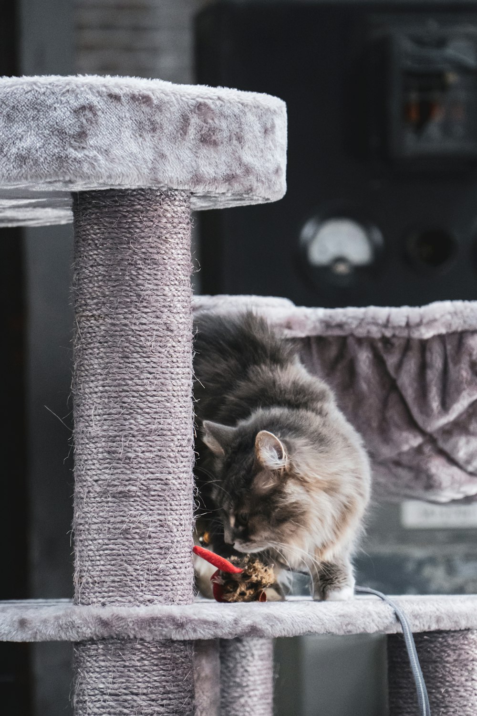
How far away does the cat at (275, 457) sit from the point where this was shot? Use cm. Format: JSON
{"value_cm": 125.8}

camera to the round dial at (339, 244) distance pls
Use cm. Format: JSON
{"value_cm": 228.5}

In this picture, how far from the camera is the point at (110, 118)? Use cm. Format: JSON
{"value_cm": 115.9}

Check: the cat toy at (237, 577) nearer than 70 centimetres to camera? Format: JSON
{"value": false}

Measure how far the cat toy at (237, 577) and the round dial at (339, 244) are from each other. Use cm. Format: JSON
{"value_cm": 106.8}

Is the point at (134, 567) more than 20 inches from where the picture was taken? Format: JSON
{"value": true}

